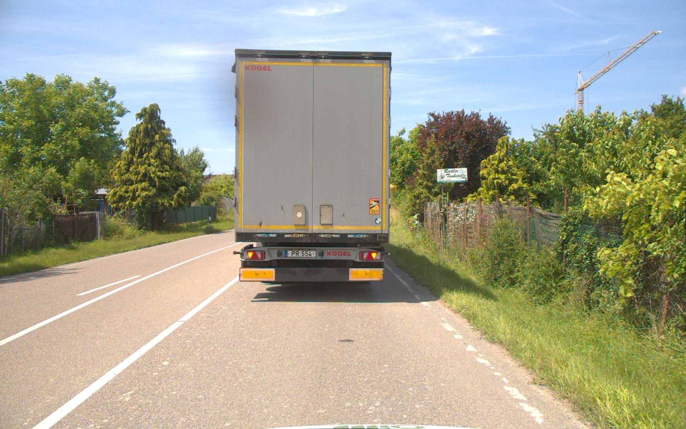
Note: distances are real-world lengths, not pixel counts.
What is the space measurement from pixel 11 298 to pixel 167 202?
970 inches

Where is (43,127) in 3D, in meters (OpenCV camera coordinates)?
(-24.38, -6.41, 46.15)

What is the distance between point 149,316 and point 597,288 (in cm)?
645

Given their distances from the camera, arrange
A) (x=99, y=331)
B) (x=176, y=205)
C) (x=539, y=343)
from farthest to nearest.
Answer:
(x=176, y=205) > (x=99, y=331) > (x=539, y=343)

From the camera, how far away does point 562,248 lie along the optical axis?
9.52 metres

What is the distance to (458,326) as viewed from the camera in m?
7.72

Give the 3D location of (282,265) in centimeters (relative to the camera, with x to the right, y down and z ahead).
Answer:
(-119, 92, 1037)

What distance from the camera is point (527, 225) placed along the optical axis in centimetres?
1141

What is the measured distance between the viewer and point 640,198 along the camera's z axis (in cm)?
659

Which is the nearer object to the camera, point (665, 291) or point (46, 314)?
point (665, 291)

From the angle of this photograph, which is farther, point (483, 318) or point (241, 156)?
point (241, 156)

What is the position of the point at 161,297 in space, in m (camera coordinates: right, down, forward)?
(-3.25, 1.43, 10.03)

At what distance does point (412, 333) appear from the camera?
7191mm

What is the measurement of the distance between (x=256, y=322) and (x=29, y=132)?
47.0 meters

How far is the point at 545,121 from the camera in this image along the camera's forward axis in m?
36.6

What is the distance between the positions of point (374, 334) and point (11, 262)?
1568cm

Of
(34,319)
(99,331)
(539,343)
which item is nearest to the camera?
(539,343)

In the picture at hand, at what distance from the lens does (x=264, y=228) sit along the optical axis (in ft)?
30.4

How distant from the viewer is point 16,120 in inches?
1824

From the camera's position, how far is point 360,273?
31.1 ft

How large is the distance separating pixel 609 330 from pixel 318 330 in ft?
11.9

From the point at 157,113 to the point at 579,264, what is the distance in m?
31.7

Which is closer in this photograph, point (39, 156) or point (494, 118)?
point (494, 118)
